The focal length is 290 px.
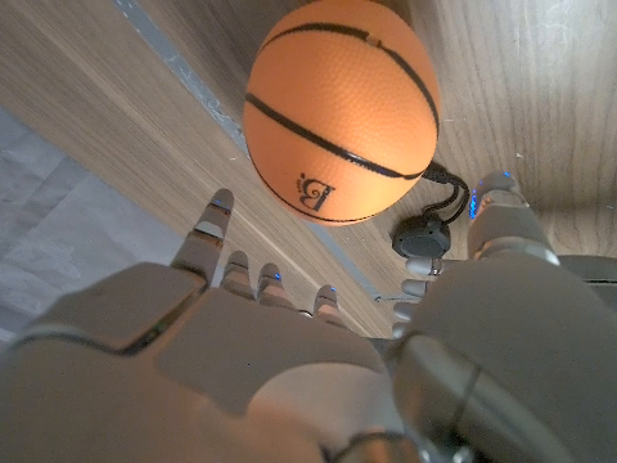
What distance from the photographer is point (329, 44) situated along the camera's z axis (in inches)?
4.91

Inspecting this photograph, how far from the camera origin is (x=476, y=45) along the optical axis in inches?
7.02

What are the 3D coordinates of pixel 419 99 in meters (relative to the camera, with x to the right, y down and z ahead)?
(0.052, -0.056, 0.132)

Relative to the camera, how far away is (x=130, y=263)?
1.435 ft

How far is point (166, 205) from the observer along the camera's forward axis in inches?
17.16

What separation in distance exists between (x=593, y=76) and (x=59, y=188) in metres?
0.545

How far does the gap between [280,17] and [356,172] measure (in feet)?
0.424

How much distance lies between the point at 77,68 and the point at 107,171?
0.505 ft

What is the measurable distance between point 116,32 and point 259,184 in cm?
17.0

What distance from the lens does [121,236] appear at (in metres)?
0.434

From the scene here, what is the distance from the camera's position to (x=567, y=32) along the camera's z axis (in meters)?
0.162

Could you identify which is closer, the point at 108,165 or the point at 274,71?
the point at 274,71

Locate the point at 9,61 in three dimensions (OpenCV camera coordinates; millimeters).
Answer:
(-287, -151, 291)

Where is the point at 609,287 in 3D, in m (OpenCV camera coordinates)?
(0.225, 0.039, 0.204)

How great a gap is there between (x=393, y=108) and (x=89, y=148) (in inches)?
15.74

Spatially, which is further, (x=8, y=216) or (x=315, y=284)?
(x=315, y=284)

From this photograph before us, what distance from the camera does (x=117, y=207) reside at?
437 millimetres

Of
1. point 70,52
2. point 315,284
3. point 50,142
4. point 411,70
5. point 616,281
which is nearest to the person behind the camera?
point 411,70

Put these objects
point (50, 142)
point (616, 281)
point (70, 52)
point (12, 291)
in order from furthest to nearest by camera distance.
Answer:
1. point (50, 142)
2. point (12, 291)
3. point (70, 52)
4. point (616, 281)

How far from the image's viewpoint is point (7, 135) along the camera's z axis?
35.7 centimetres

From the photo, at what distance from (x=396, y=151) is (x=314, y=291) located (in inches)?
17.65

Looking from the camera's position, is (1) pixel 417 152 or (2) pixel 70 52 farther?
(2) pixel 70 52

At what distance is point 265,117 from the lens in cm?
14.1
